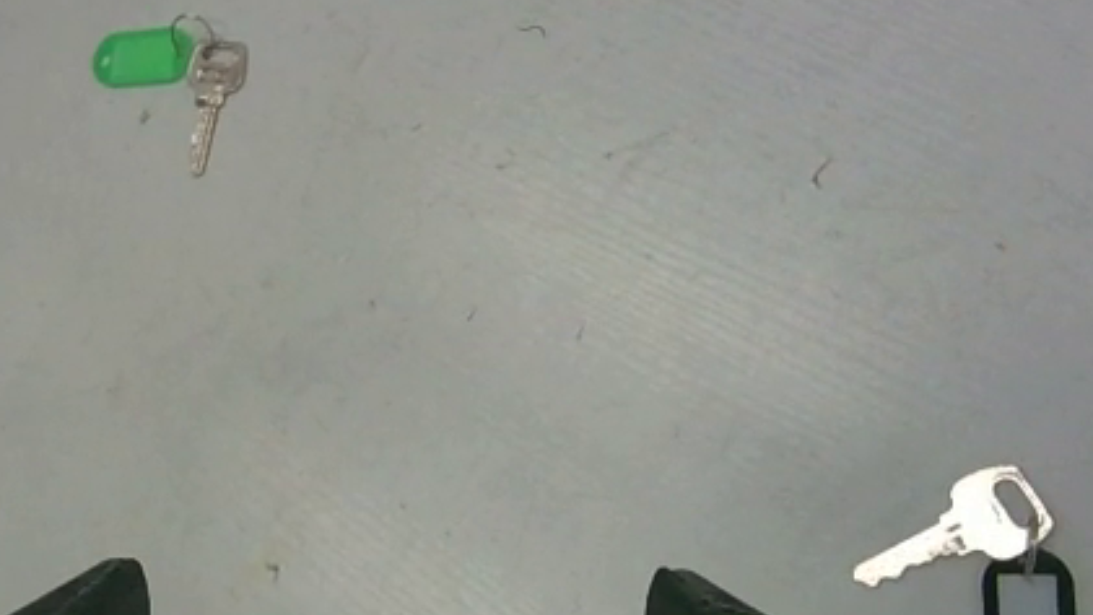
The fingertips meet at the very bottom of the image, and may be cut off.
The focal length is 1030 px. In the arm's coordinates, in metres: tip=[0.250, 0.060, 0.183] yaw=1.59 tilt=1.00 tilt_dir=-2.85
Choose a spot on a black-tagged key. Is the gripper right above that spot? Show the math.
Black-tagged key: at (987, 512)
Spot straight below the gripper: (634, 567)
Gap right in the picture ≈ 0.099 m
Gap up in the picture ≈ 0.017 m
Picture right, in the arm's axes = (cos(yaw), sin(yaw)) = (cos(1.59), sin(1.59)) = (-0.019, 1.000)
Picture up, in the arm's axes = (-sin(yaw), cos(yaw)) = (-1.000, -0.019)
Move = gap right * picture right + gap up * picture up = 0.099 * (-0.019, 1.000) + 0.017 * (-1.000, -0.019) = (-0.019, 0.099) m
Goal = tip + move = (0.250, 0.060) + (-0.019, 0.099) = (0.231, 0.159) m
Distance to move = sqrt((-0.019)^2 + 0.099^2) = 0.101 m
Lined up (within 0.02 m)? 0.101 >= 0.02, so no
